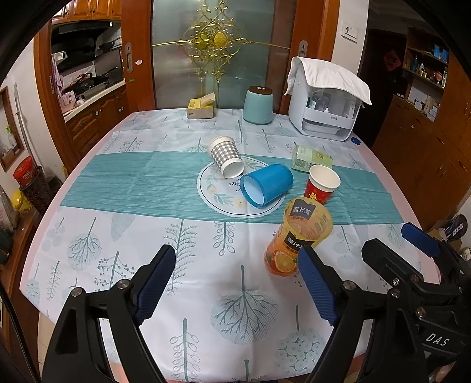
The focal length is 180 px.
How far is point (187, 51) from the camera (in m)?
0.56
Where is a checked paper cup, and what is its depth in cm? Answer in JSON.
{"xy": [225, 156], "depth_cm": 38.6}
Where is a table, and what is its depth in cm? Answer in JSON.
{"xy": [87, 206], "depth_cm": 32.7}
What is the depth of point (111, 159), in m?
0.45
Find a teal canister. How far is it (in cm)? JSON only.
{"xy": [258, 103], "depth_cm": 57.7}
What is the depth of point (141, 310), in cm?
6.2
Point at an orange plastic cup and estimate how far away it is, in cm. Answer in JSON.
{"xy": [297, 237], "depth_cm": 18.7}
